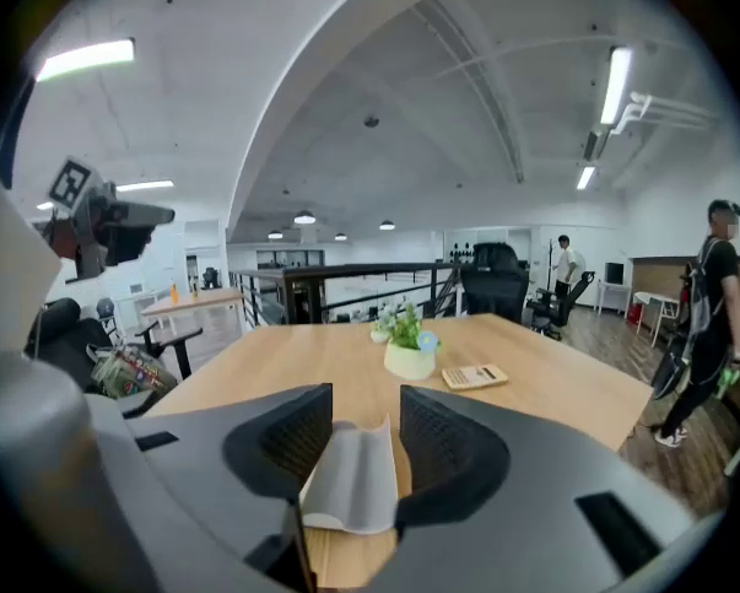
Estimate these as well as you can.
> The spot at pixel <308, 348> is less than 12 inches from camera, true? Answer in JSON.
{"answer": false}
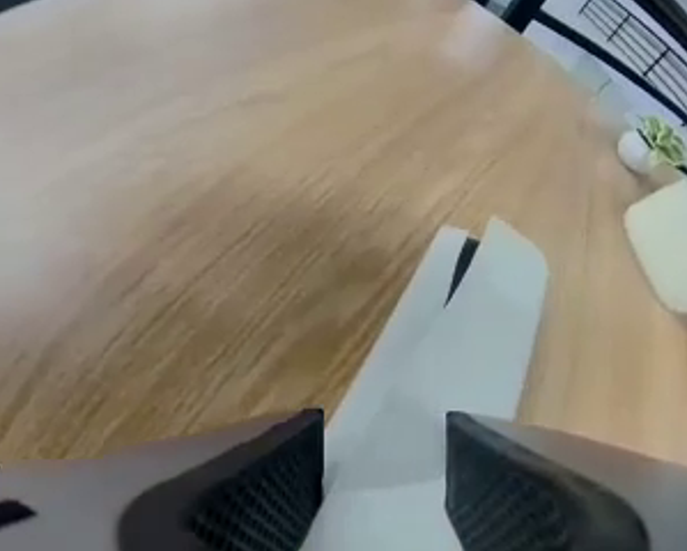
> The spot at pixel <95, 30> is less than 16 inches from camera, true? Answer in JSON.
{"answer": true}
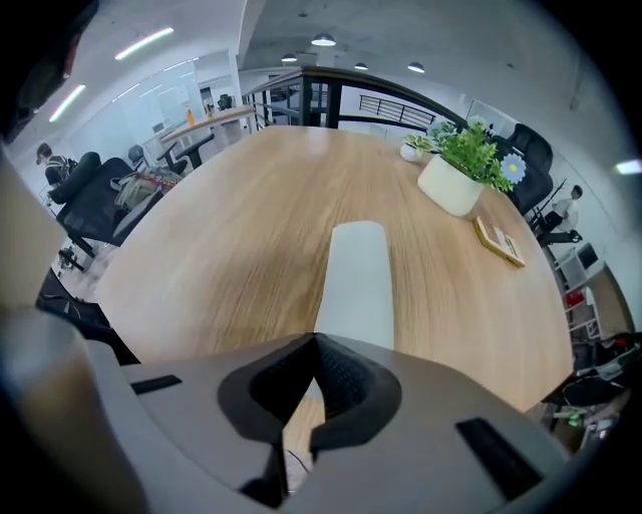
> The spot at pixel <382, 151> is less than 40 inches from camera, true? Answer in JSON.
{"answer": true}
